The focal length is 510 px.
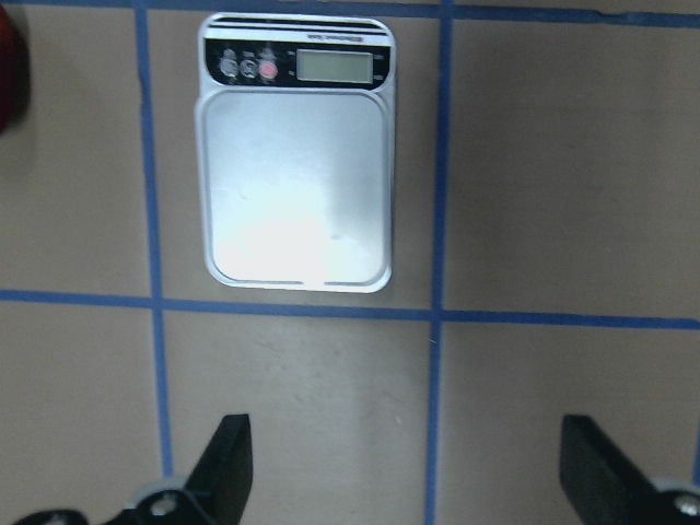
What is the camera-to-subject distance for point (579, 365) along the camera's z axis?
1.441 feet

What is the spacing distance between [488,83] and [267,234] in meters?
0.213

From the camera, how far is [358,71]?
0.384 meters

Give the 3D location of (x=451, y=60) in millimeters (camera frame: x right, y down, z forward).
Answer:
(77, -161, 400)

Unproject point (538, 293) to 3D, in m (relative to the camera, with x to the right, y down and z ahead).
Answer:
(0.157, 0.025, 0.429)

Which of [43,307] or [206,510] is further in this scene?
[43,307]

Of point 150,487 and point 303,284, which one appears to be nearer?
point 303,284

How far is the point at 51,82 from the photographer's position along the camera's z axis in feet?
1.317

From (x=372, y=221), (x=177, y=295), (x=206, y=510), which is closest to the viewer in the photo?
(x=206, y=510)

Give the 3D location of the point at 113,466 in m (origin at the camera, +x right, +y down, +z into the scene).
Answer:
(-0.214, 0.180, 0.451)

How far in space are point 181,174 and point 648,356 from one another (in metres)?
0.424

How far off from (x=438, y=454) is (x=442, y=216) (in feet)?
0.694

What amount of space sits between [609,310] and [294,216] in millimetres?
277

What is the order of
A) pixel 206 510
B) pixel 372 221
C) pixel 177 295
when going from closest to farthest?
1. pixel 206 510
2. pixel 372 221
3. pixel 177 295

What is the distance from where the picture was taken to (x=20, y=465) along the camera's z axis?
45.0cm

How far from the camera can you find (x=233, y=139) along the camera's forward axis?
0.390m

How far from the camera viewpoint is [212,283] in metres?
0.427

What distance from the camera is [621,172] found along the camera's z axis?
1.358ft

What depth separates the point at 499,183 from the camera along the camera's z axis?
0.415m

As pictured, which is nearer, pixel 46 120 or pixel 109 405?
pixel 46 120

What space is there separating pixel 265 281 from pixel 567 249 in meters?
0.252

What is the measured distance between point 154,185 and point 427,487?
1.156ft

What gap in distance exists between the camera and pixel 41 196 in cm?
41.5
